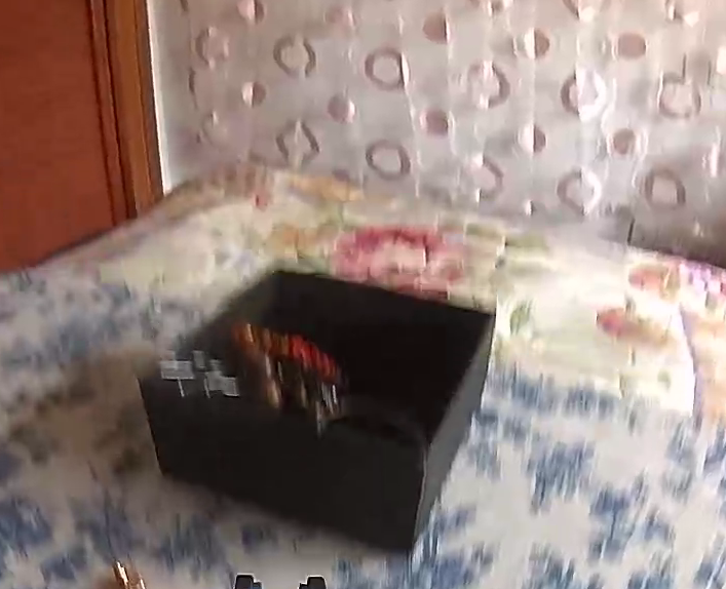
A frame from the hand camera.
Question: I'd like the distance from the camera to the point at (687, 510).
Answer: Roughly 27.3 centimeters.

Question: I'd like the distance from the camera to the point at (393, 328).
Answer: Roughly 34.0 centimeters.

Question: I'd like the distance from the camera to the point at (632, 445).
Answer: Roughly 31.6 centimeters.

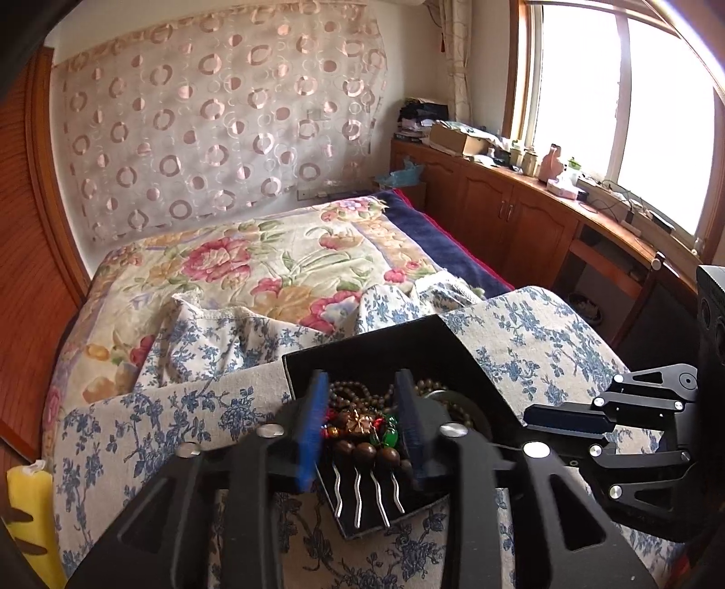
Question: I'd like the distance from the camera to the point at (218, 338).
Answer: Roughly 60.1 centimeters.

Question: I'd like the distance from the camera to the point at (274, 250).
Answer: Roughly 95.8 centimeters.

Question: I'd like the distance from the camera to the point at (132, 220).
Answer: Roughly 134.3 centimeters.

